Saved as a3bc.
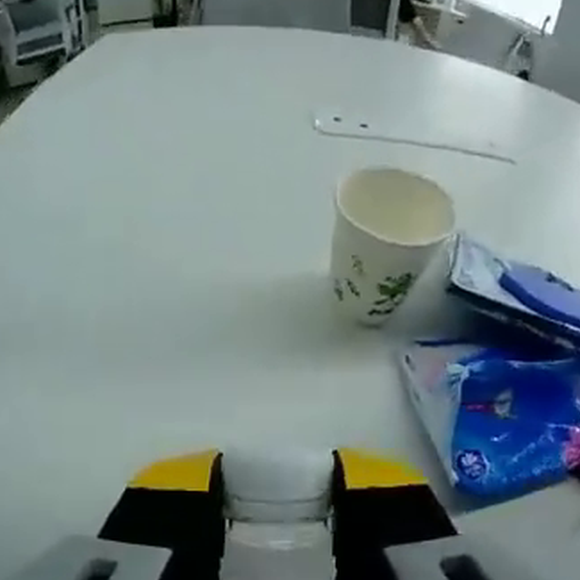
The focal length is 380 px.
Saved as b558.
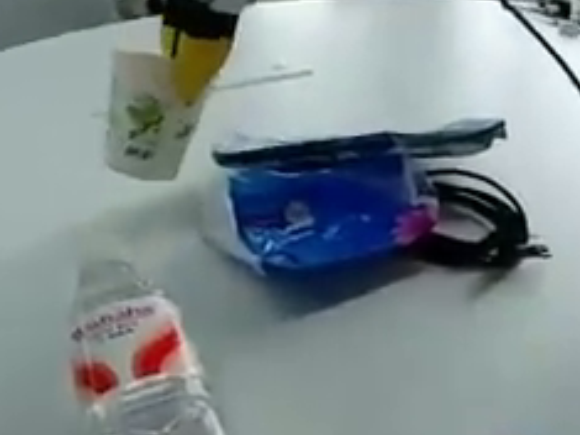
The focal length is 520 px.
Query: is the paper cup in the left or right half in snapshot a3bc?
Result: right
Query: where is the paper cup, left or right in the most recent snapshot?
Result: left
